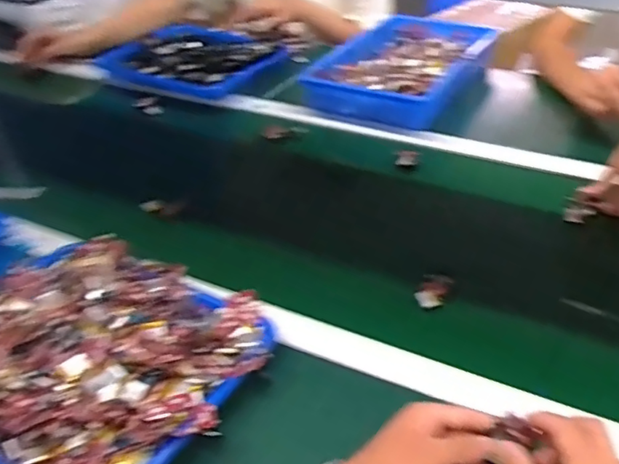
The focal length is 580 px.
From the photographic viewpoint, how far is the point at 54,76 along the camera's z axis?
144.4cm

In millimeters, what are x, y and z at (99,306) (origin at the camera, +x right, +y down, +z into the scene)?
(-200, 74, 610)

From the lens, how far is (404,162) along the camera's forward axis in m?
0.847

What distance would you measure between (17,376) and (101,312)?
8.7 centimetres

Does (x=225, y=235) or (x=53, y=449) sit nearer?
(x=53, y=449)

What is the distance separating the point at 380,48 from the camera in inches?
44.56

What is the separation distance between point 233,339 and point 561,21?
86.6cm

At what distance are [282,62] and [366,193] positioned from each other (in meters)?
0.295

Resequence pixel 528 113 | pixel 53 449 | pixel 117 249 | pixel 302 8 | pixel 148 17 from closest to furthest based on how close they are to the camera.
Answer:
1. pixel 53 449
2. pixel 117 249
3. pixel 528 113
4. pixel 302 8
5. pixel 148 17

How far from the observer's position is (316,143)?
0.980 meters

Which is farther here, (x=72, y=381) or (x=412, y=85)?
(x=412, y=85)

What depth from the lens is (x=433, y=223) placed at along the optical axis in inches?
44.20

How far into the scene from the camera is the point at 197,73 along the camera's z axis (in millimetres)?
1172

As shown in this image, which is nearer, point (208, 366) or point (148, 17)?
point (208, 366)

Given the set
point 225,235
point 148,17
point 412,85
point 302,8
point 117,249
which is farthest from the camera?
point 148,17

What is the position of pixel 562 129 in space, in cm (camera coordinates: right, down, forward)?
(51.3, -20.9, 111.8)

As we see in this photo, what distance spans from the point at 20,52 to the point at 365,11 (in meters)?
0.737

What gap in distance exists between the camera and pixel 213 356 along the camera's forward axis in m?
0.586

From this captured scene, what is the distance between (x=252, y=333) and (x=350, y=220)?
1.639ft

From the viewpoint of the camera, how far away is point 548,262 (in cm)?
119.1

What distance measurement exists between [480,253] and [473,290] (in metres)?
0.085

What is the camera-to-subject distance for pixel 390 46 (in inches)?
44.83

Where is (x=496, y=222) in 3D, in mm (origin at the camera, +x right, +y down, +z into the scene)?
(387, -20, 1151)
